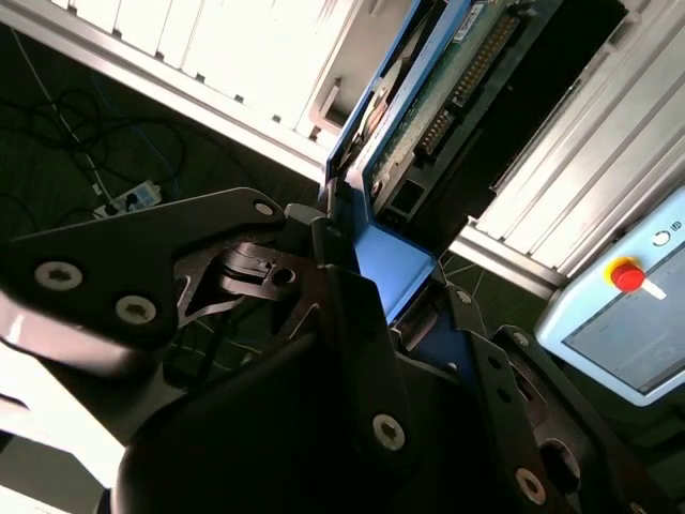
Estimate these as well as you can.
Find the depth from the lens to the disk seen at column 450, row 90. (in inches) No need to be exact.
about 5 in
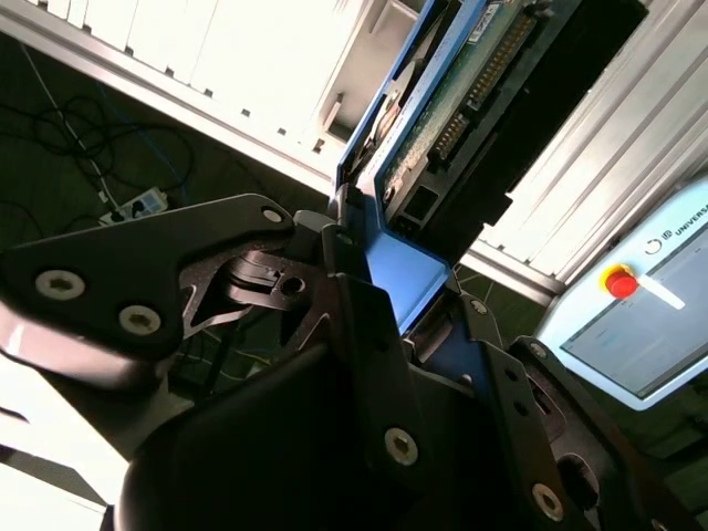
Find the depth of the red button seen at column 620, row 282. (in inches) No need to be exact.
about 18 in
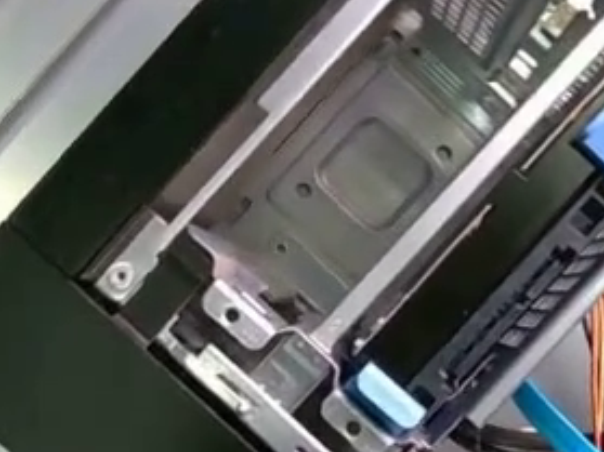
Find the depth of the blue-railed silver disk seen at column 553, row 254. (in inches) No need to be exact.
about 7 in
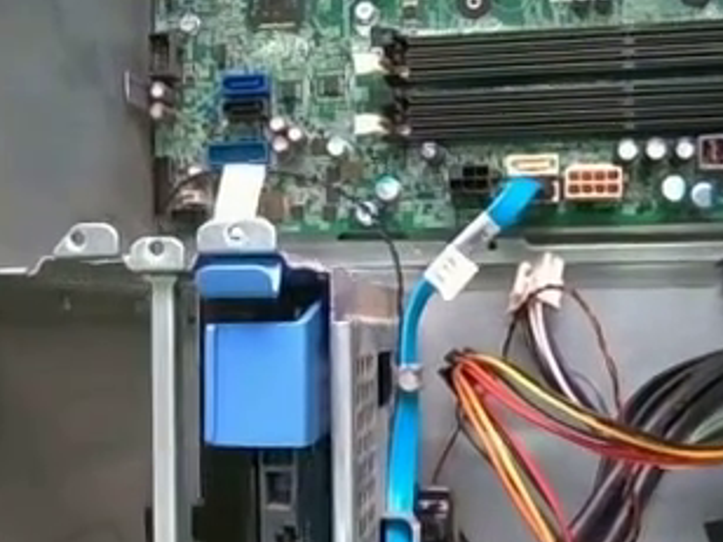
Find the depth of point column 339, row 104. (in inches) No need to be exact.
about 13 in
